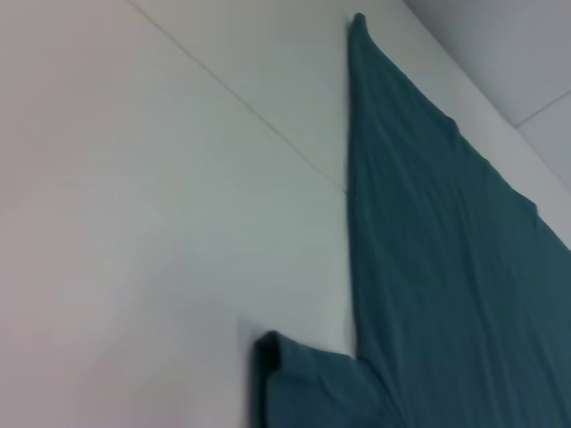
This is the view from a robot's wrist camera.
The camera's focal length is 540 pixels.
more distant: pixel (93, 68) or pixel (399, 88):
pixel (399, 88)
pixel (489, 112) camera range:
89 centimetres
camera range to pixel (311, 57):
47 centimetres
